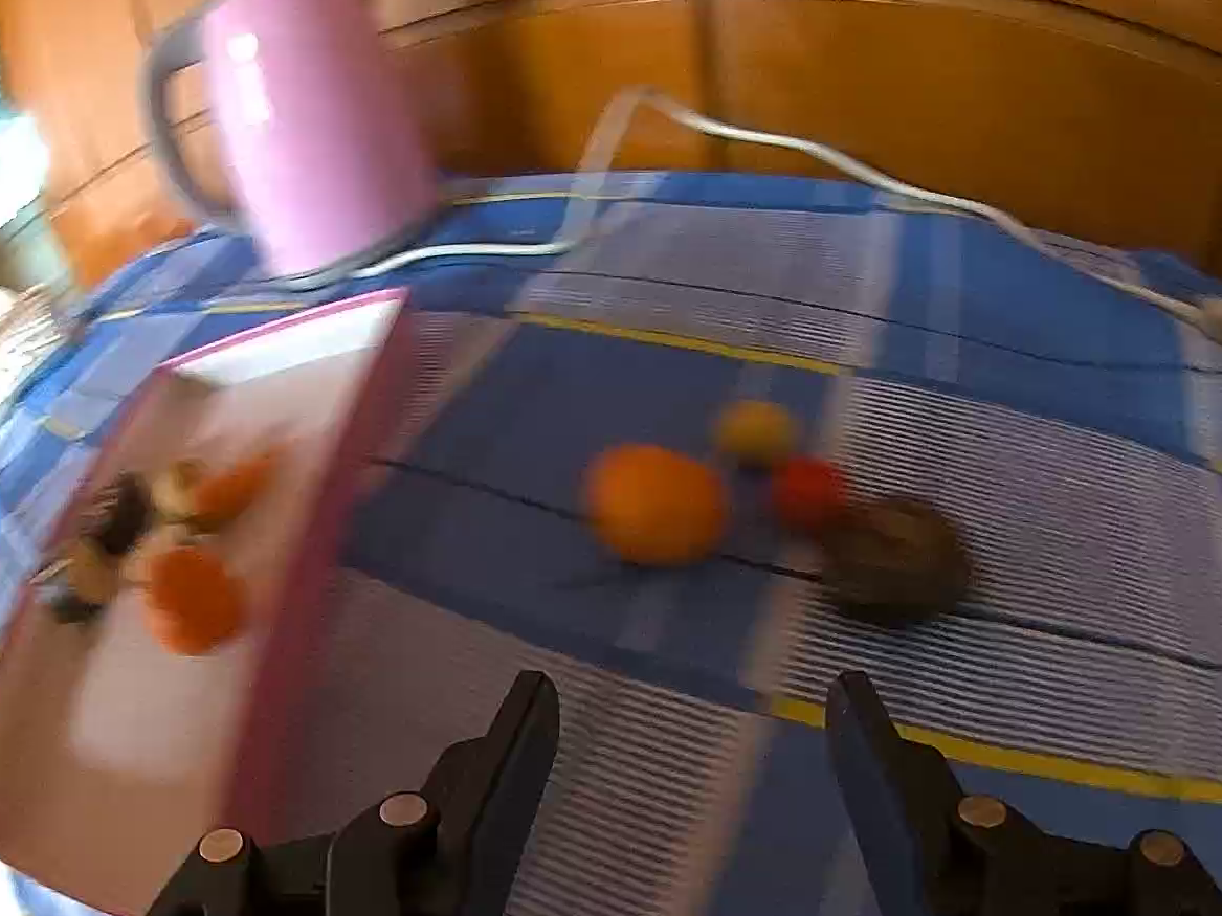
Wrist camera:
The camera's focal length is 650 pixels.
Horizontally, relative to the blue plaid cloth at (1072, 307), is the larger orange fruit at (659, 506) left or right in the picture?
A. right B. left
B

Is the width of the larger orange fruit at (659, 506) larger than 3 inches?
A. No B. Yes
A

In this photo, which way must the blue plaid cloth at (1072, 307) travel vertically to reach the larger orange fruit at (659, 506): up or down?
A. down B. up
A

